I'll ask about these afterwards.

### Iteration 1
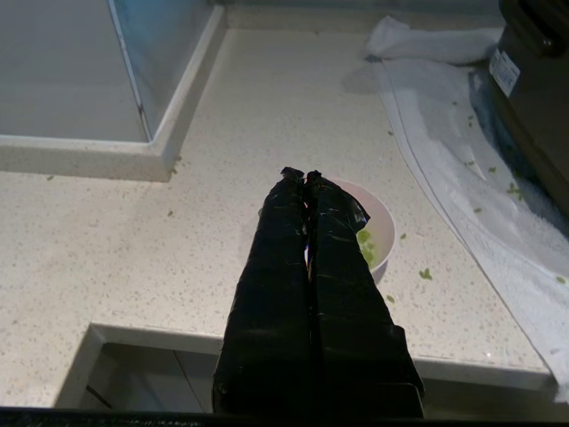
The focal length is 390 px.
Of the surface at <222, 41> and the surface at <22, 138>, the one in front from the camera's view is the surface at <22, 138>.
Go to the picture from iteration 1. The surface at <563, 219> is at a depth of 36.4 cm.

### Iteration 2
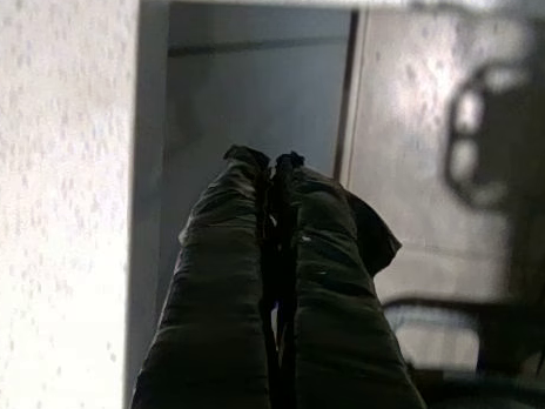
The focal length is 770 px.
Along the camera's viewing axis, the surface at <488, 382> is 32.3 cm out.
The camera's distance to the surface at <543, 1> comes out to 32.4 cm.
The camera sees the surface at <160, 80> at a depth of 40.1 cm.

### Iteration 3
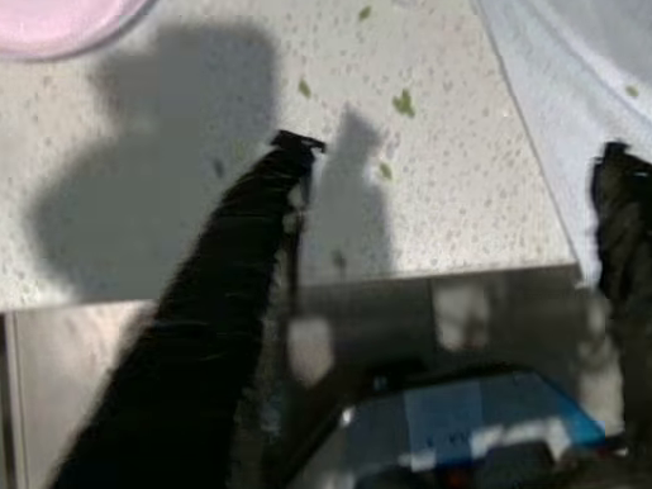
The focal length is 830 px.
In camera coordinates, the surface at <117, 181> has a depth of 37.4 cm.
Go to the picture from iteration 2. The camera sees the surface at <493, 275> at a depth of 136.9 cm.
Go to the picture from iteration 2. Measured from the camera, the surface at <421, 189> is 133.7 cm away.
